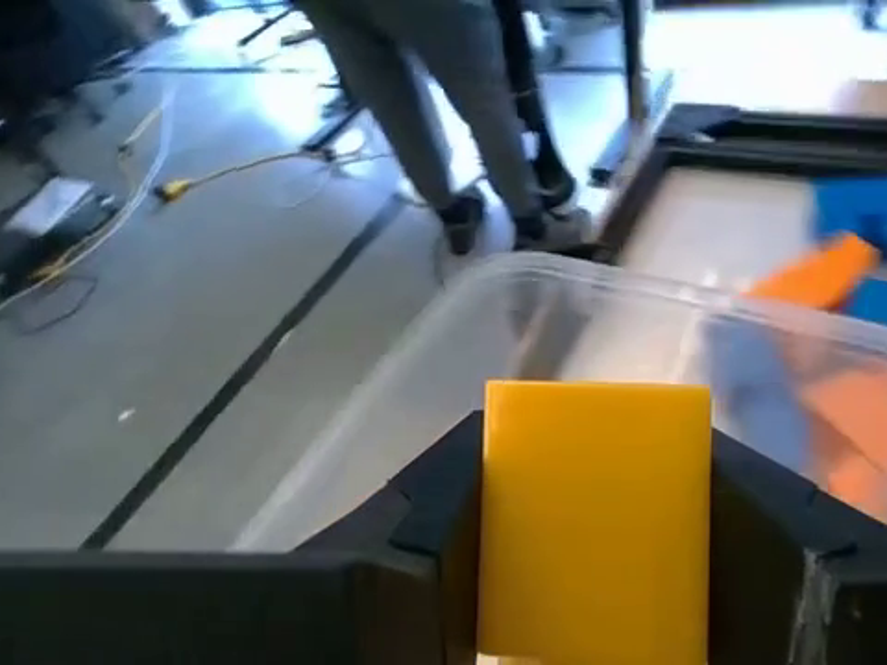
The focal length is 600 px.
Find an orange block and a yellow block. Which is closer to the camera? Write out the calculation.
Orange block: pixel (817, 283), depth: about 36.7 cm
Yellow block: pixel (599, 446), depth: about 8.2 cm
Depths: 8.2 < 36.7
Closer: yellow block
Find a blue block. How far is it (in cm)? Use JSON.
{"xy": [869, 205], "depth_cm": 40.3}
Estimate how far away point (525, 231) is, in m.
1.86
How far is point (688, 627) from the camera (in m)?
0.08
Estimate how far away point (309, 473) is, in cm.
20.6
